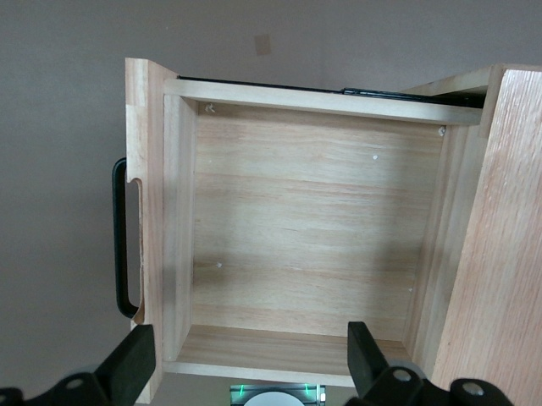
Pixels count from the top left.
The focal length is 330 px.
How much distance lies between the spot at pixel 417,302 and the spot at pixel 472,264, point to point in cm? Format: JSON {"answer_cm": 13.6}
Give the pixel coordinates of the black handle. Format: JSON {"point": [123, 241]}
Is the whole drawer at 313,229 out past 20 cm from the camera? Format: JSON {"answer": true}
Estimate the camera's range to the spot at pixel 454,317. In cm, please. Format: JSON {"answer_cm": 26.4}
